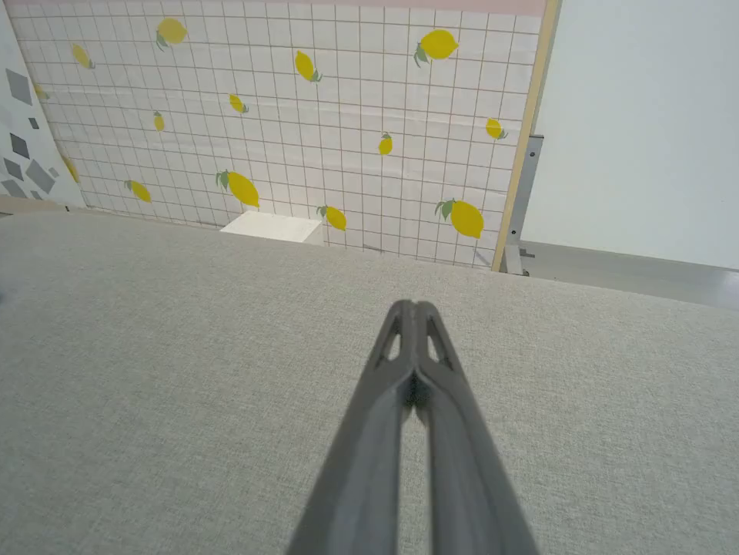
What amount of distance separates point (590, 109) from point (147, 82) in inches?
42.13

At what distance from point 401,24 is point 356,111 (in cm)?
19.3

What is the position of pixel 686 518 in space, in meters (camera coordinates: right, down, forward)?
(0.178, 0.136, 0.194)

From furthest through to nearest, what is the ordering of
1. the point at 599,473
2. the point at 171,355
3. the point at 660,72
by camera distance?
the point at 660,72
the point at 171,355
the point at 599,473

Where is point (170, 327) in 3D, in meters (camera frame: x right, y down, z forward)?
(-0.165, 0.042, 0.329)

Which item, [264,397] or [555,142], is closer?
[264,397]

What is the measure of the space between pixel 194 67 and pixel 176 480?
0.945 meters

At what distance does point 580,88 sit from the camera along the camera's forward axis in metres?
0.842

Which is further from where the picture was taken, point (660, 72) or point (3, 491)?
point (660, 72)

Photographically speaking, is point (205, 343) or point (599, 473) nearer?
point (599, 473)

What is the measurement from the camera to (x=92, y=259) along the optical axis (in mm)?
431

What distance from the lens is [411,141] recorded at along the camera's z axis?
84.2 centimetres

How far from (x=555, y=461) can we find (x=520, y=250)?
978 millimetres

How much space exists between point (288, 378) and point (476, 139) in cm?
69.9

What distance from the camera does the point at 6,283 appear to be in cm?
39.4

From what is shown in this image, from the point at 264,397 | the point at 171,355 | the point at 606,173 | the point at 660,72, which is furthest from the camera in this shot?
the point at 606,173

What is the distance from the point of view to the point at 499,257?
0.932m

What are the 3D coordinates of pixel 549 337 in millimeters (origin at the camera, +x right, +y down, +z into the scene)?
(159, 53, 324)

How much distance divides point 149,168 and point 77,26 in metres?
0.353

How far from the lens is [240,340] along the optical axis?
0.317 meters

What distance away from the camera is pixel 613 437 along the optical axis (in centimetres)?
23.8

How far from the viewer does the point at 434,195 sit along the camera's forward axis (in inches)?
35.24

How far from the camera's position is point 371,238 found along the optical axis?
101.3 cm
